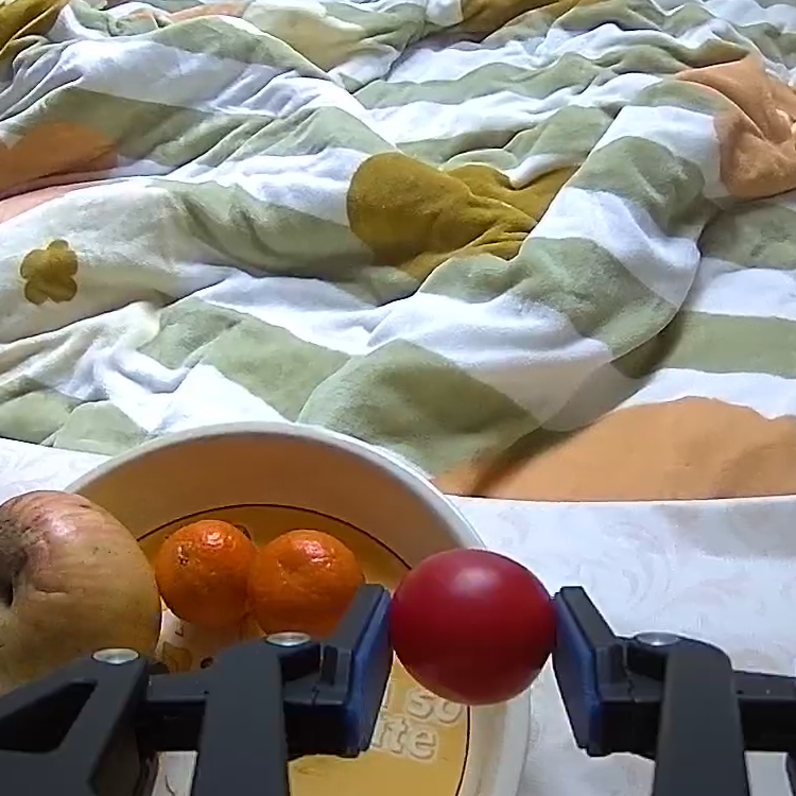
To keep the apple in view, which half of the photo should you cover, the right or left? right
At a constant speed, which of the red fruit near column 474, row 625 or the apple would the camera reach sooner if heading straight for it? the red fruit
To bring the apple into the middle of the view after focusing on the red fruit near column 474, row 625, should I tell the operator to pan left or right? left
